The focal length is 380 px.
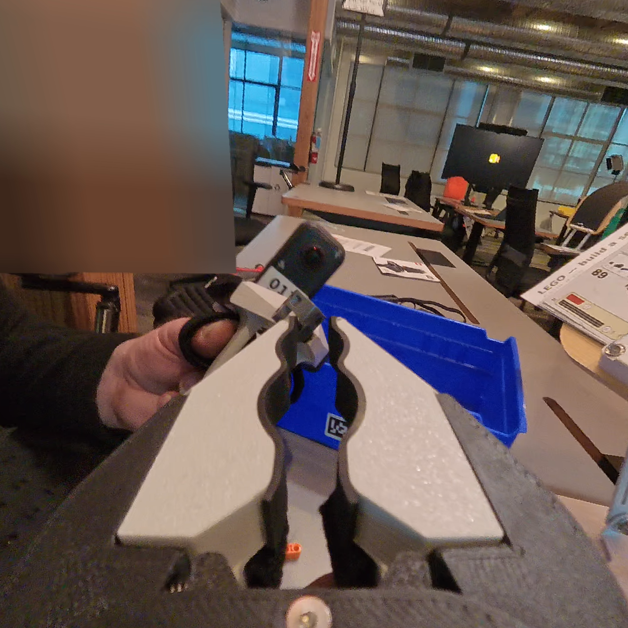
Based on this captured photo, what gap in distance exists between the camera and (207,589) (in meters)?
0.049

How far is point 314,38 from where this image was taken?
4.566 m

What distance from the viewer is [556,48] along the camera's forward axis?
17.148ft

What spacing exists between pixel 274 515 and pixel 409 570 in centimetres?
2.6

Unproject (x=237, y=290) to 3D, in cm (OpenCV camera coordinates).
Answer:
(-3.8, -0.9, 19.1)

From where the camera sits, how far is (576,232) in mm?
2857

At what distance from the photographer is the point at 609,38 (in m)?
4.843

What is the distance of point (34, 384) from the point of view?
32.3 cm

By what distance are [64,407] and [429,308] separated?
68.9 cm

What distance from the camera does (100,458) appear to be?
0.308 m

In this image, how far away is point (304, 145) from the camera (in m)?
4.843

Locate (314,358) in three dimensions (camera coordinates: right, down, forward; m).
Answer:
(0.000, 0.023, 0.185)

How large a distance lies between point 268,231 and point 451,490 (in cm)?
143.3

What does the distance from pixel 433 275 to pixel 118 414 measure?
1.074 metres

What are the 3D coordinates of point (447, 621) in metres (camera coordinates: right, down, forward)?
(0.017, 0.040, 0.045)

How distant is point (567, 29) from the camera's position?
493.6 cm
